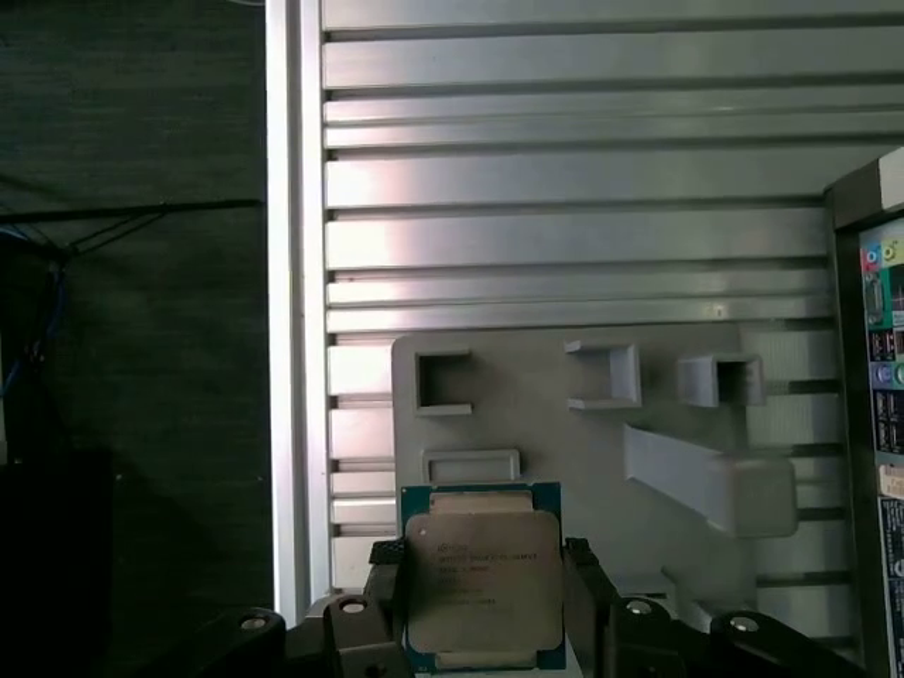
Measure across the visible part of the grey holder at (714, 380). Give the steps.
Physical size ≈ 4.7 cm
Edge pixels: (679, 382), (764, 377)
Size in pixels = √((764 − 679)² + (382 − 377)²) = 85 px
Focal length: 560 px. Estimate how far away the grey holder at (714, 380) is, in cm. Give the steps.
Depth = focal length × physical size / size in pixels = 560 × 4.7 / 85 = 31.0 cm
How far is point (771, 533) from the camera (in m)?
0.204
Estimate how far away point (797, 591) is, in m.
0.344
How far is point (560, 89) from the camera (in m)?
0.362
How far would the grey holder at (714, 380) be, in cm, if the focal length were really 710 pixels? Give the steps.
Depth = focal length × physical size / size in pixels = 710 × 4.7 / 85 = 39.3 cm
